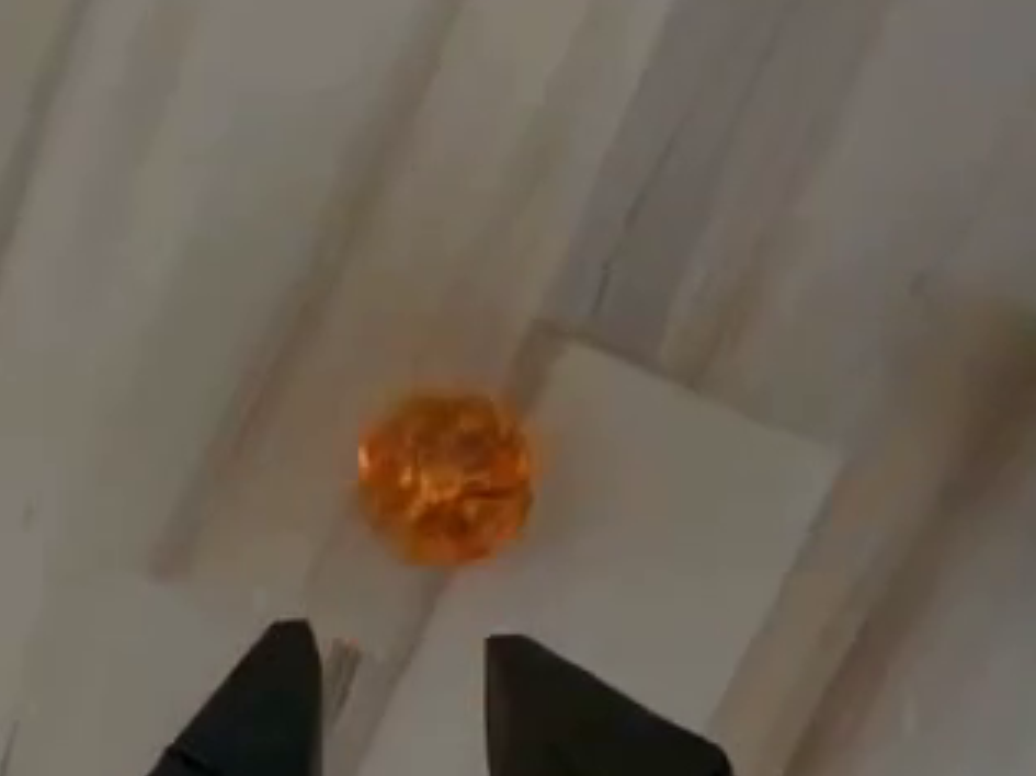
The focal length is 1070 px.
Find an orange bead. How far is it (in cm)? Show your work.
Pixel: (442, 455)
Endpoints: (360, 478), (531, 478)
Size in the image = 531 - 360 = 171 px
Real size: about 2.2 cm
Depth = focal length * real size / size in the image = 1070 * 2.2 / 171 = 13.8 cm
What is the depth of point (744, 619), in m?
0.146
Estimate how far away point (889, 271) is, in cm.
13.5
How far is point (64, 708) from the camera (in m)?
0.151
